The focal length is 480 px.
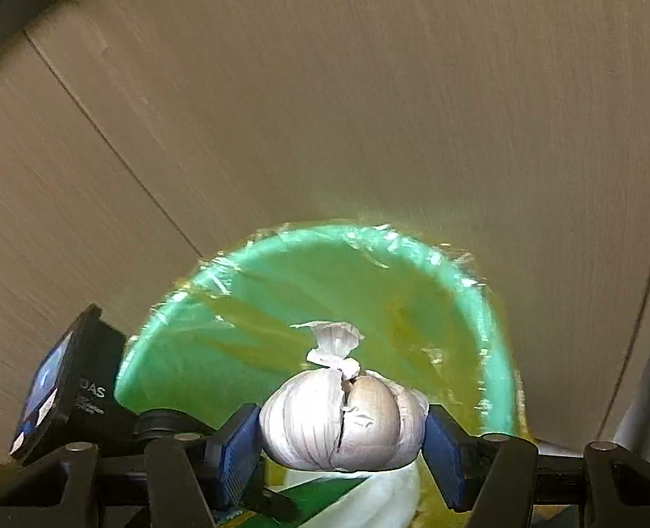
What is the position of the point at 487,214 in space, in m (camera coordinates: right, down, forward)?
(0.106, -0.033, 0.313)

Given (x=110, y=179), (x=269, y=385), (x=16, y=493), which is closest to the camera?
(x=16, y=493)

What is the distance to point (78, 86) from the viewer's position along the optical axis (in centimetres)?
34.3

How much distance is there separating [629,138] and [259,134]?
25.8 centimetres

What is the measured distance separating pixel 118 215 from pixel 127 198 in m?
0.017

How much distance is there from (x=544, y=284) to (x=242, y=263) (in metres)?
0.253

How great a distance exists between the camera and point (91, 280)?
39.0 centimetres

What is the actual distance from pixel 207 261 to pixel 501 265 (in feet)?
0.821

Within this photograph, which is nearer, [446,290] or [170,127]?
[446,290]

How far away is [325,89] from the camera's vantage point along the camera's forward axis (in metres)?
0.296

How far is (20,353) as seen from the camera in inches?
13.51

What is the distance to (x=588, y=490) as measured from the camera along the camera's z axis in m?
0.071

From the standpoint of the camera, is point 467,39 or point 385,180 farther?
point 385,180

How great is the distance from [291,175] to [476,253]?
0.511 feet

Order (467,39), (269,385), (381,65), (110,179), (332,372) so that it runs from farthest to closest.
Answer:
1. (269,385)
2. (110,179)
3. (381,65)
4. (467,39)
5. (332,372)

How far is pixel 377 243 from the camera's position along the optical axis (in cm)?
37.8

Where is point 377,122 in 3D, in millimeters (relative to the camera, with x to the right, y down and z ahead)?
(32, -89, 297)

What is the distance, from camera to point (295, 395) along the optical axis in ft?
0.393

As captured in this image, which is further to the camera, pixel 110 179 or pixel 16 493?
pixel 110 179

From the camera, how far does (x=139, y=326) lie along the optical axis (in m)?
0.436

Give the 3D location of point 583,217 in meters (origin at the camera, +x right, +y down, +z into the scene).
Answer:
(0.155, -0.030, 0.268)

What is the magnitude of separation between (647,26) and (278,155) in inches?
10.91

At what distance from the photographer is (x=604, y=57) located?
18.2cm
